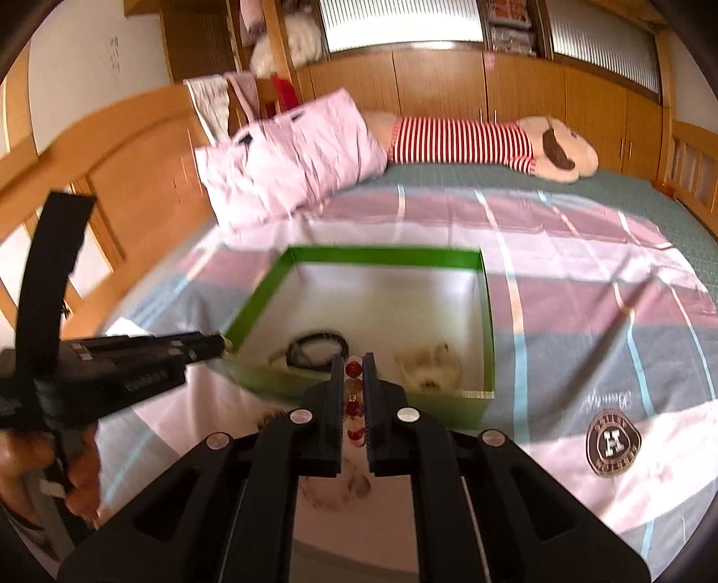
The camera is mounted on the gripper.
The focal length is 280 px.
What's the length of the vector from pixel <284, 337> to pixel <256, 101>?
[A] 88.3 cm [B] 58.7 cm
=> A
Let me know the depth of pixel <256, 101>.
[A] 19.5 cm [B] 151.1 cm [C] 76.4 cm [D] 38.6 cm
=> C
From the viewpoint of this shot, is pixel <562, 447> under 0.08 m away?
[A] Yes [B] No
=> B
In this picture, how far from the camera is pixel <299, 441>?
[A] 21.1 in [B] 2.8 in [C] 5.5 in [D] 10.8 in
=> B
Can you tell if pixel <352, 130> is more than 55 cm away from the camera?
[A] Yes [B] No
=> A
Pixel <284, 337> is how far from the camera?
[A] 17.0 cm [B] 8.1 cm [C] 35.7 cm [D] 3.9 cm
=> C
